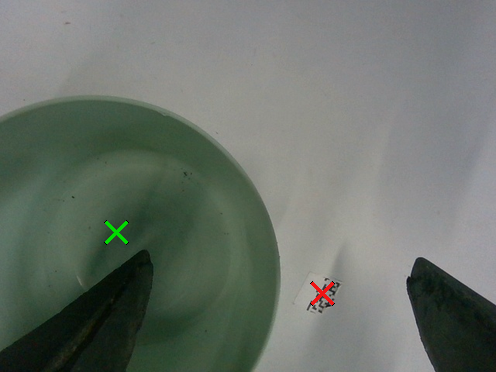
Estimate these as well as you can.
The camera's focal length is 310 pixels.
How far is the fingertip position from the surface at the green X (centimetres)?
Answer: 8.2 cm
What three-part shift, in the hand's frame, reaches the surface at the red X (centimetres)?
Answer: 2.3 cm right; 4.6 cm down; 2.9 cm forward
